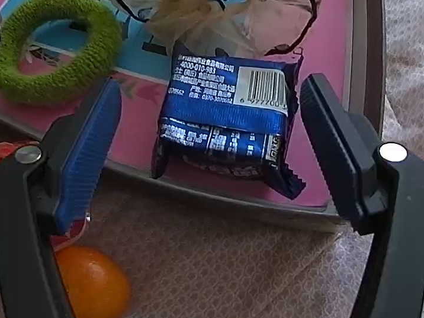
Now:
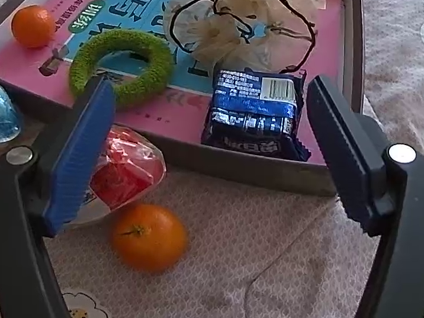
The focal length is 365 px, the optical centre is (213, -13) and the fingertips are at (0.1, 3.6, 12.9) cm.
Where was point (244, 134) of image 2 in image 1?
[209, 158]
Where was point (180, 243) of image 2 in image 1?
[118, 304]
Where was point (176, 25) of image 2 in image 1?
out of view
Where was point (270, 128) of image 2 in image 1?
[246, 151]
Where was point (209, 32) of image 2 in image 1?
out of view
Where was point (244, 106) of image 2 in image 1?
[210, 115]
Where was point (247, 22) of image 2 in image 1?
out of view
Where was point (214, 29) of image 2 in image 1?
out of view
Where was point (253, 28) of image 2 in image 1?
out of view
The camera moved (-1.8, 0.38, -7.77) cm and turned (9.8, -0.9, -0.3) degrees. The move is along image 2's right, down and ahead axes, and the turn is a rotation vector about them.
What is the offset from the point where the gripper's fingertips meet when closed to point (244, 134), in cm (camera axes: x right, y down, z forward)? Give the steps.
Match in image 1: (209, 158)
Lens distortion: noticeable, but triangulation still works here
Without the rotation = (209, 158) rotated by (-9.8, 0.9, 0.3) degrees = (213, 242)
Disparity in y = 242 - 134 = 108 px
Pixels from centre = 242 - (-13) = 255 px
Depth = (focal length × move down - pixels from centre × move ahead) / disparity = (365 × 0.38 - 255 × (-7.77)) / 108 = (138.7 - (-1981.35)) / 108 = 2120.05 / 108 = 19.6 cm
Right of the camera ≈ 1.8 cm
Down from the camera ≈ 8.4 cm
Offset = (right, down, depth) - fingertips = (1.8, 8.4, 19.6) - (0.1, 3.6, 12.9) = (1.7, 4.8, 6.7) cm
Is that point where the fingertips would close? no
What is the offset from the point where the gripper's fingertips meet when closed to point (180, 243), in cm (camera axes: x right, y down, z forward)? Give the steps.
Match in image 1: (118, 304)
Lens distortion: too large to triangulate
Depth by eye ≈ 15.1 cm
Right of the camera ≈ -1.7 cm
Down from the camera ≈ 13.0 cm
Offset = (right, down, depth) - fingertips = (-1.7, 13.0, 15.1) - (0.1, 3.6, 12.9) = (-1.8, 9.4, 2.2) cm
Is that point where the fingertips would close? no
